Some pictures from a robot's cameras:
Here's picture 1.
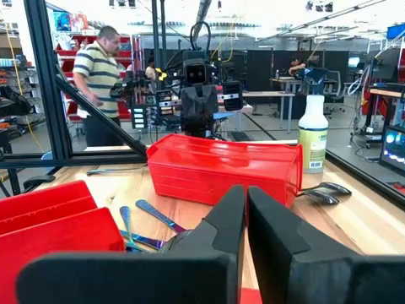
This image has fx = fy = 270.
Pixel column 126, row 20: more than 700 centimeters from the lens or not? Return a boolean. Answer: false
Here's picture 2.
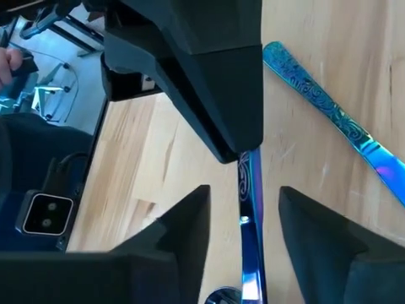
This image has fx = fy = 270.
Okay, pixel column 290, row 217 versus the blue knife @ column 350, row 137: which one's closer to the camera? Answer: pixel column 290, row 217
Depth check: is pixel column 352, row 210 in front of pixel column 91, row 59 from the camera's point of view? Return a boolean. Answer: true
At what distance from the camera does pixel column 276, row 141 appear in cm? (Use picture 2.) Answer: about 19.8 centimeters
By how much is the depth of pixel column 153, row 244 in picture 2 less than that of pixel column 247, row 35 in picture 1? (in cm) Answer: 474.9 centimeters
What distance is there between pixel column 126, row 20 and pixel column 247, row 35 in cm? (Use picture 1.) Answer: about 204.1 centimeters
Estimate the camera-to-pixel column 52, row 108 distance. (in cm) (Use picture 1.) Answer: about 70.3 centimeters
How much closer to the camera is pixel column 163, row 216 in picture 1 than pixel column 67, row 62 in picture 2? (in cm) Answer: 278.2 centimeters
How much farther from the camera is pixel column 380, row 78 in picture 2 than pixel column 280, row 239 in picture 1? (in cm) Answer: 9.8 centimeters
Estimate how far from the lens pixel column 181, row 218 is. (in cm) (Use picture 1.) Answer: about 48.0 centimeters
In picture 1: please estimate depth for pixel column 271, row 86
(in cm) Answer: about 493.1 centimeters
